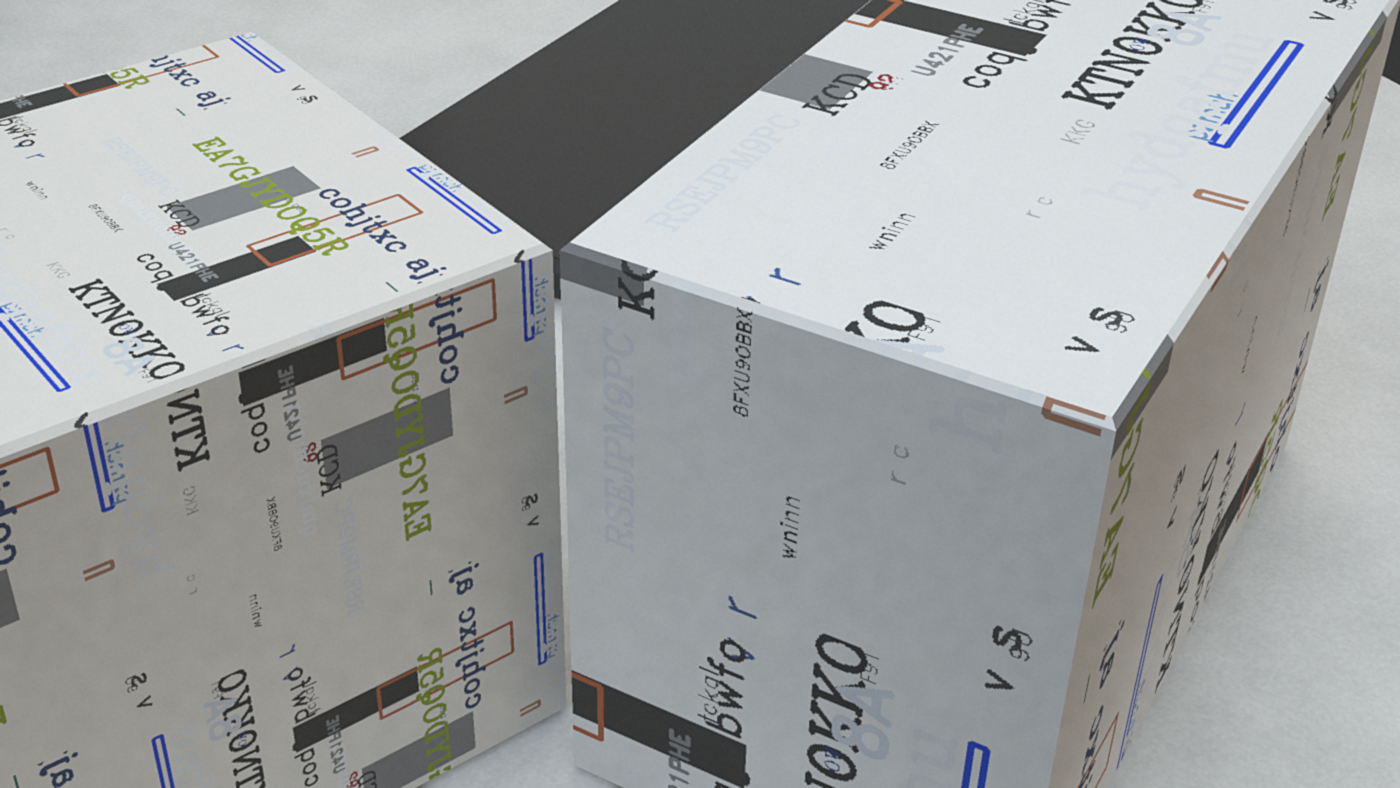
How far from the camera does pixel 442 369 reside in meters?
0.202

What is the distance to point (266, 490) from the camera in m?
0.195

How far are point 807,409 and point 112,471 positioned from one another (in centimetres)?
6.9

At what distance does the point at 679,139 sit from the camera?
1.187ft

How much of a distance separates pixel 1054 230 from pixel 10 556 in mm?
111

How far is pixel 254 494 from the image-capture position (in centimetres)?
19.4

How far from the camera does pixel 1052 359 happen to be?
6.95 inches

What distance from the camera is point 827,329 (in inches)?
7.10

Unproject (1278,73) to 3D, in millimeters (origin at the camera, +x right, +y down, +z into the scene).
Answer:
(72, -40, 229)

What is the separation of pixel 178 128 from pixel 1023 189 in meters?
0.102

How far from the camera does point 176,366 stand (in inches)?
7.22

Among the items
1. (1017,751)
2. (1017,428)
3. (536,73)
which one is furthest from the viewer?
(536,73)

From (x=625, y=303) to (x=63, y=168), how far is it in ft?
0.239

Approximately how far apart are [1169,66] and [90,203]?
0.429 ft

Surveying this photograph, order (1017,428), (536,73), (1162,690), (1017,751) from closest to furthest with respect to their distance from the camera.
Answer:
(1017,428)
(1017,751)
(1162,690)
(536,73)

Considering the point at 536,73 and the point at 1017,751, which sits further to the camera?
the point at 536,73

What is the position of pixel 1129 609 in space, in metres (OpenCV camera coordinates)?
(0.048, 0.024, 0.207)

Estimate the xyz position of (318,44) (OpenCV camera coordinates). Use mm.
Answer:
(-85, -78, 412)

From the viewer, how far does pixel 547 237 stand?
33.0 centimetres

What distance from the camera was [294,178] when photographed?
0.215 metres

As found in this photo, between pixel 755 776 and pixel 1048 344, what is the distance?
7.1cm

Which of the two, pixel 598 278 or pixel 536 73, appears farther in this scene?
pixel 536 73

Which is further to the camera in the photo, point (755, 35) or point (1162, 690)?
point (755, 35)
